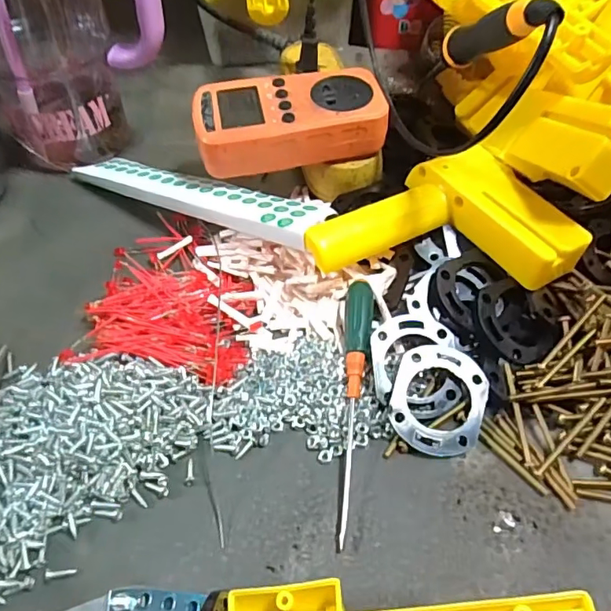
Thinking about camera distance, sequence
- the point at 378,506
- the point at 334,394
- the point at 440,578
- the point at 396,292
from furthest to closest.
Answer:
the point at 396,292 → the point at 334,394 → the point at 378,506 → the point at 440,578

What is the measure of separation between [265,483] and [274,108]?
9.31 inches

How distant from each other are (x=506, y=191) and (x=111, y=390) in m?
0.260

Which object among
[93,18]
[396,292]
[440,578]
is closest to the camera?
[440,578]

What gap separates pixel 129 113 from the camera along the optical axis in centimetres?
47.4

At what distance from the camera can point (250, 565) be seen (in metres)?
0.246

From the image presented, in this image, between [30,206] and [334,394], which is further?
[30,206]

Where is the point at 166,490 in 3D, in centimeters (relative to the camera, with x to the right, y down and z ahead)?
(-7.2, 9.6, 26.3)

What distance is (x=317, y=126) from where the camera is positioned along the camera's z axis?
332mm

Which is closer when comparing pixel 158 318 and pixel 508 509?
pixel 508 509

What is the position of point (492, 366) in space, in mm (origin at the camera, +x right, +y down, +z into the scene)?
(106, 35, 289)

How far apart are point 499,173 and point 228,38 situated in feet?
1.047

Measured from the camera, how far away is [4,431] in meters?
0.282

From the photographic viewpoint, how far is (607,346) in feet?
0.938

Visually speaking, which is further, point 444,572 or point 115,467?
point 115,467

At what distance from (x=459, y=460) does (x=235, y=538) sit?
0.399 feet

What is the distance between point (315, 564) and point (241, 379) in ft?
0.345

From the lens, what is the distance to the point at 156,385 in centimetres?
28.4

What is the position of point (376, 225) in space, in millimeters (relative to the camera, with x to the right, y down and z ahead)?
(43, -48, 306)

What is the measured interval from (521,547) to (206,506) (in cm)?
15.4

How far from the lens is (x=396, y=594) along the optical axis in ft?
0.765

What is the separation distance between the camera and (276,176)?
1.367 feet

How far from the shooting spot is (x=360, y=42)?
1.694ft
